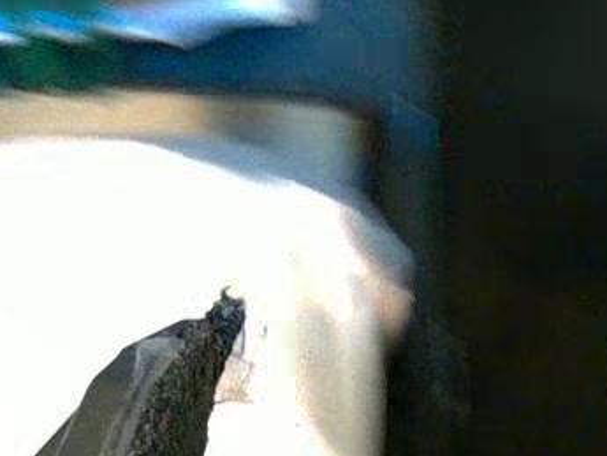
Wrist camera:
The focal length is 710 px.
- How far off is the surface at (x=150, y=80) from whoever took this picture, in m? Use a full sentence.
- The distance between the lens and the surface at (x=150, y=80) is 0.375 metres.
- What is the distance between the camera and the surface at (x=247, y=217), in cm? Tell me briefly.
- The surface at (x=247, y=217) is at a depth of 33.1 centimetres.
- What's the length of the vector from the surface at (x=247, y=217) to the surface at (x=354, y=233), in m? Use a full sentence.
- The actual distance between the surface at (x=247, y=217) and the surface at (x=354, y=233) is close to 0.081 metres.
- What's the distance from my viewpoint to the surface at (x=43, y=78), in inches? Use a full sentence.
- The camera sees the surface at (x=43, y=78) at a depth of 14.5 inches.
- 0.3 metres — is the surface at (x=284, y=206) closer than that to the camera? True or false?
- false
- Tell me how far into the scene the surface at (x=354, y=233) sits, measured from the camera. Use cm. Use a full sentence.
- The estimated depth of the surface at (x=354, y=233) from the camera is 39.1 centimetres.
